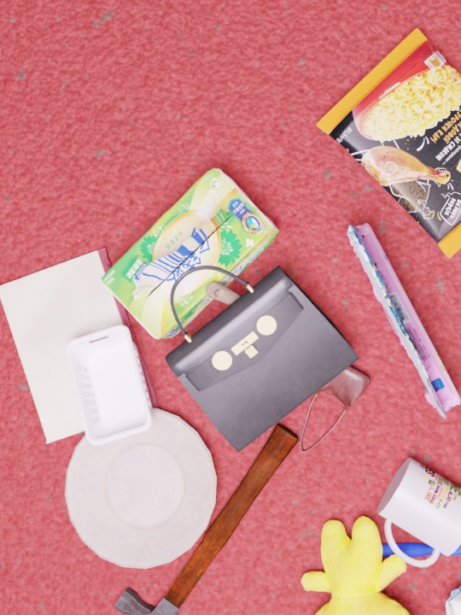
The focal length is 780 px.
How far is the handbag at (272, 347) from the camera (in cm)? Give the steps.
Edges: (201, 409), (322, 312)
Real size ≈ 17.5 cm
Size in the image = √((322 − 201)² + (409 − 312)²) = 155 px
Depth = focal length × real size ÷ size in the image = 780 × 17.5 ÷ 155 = 88.1 cm
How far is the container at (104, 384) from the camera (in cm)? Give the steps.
Edges: (95, 332), (121, 438)
Real size ≈ 13.0 cm
Size in the image = √((121 − 95)² + (438 − 332)²) = 109 px
Depth = focal length × real size ÷ size in the image = 780 × 13.0 ÷ 109 = 93.0 cm
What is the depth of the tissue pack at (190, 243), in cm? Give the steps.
Edges: (130, 314), (250, 198)
Real size ≈ 19.1 cm
Size in the image = √((250 − 130)² + (314 − 198)²) = 167 px
Depth = focal length × real size ÷ size in the image = 780 × 19.1 ÷ 167 = 89.2 cm
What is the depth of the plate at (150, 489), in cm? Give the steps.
Edges: (154, 408), (154, 567)
Real size ≈ 19.4 cm
Size in the image = 567 − 408 = 159 px
Depth = focal length × real size ÷ size in the image = 780 × 19.4 ÷ 159 = 95.2 cm
